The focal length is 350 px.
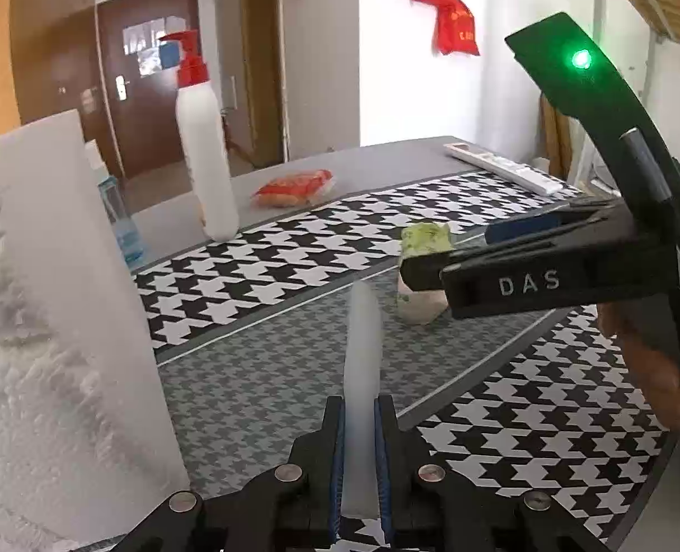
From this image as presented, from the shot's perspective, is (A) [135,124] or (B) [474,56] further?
(A) [135,124]

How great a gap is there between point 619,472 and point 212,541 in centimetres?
19.3

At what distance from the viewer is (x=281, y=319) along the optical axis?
22.4 centimetres

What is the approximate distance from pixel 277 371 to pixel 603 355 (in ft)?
0.71

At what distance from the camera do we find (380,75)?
1.21 meters

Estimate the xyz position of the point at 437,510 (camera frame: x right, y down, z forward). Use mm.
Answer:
(22, 52, 62)

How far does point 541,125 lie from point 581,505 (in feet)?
7.73

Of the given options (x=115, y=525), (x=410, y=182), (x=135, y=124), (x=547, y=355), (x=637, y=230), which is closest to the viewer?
(x=637, y=230)

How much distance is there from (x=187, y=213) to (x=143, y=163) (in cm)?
342.6

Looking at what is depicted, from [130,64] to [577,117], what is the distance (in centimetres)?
375.1

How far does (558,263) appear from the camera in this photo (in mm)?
90

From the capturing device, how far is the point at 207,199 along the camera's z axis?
0.924ft

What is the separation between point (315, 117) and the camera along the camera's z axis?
5.197ft

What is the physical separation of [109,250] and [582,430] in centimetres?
29.0

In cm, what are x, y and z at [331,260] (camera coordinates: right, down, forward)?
(-0.7, -1.2, 27.4)

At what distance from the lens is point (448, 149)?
486mm

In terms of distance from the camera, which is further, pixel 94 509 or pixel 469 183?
pixel 469 183

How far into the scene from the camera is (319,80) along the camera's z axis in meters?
1.44

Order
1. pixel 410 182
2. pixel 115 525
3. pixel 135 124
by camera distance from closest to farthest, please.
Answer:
pixel 115 525 → pixel 410 182 → pixel 135 124

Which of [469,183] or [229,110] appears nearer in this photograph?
[469,183]

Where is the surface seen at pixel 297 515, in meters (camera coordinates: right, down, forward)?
(-0.010, 0.053, 0.063)

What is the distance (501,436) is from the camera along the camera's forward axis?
14.7 centimetres

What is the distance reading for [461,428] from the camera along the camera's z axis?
0.15m
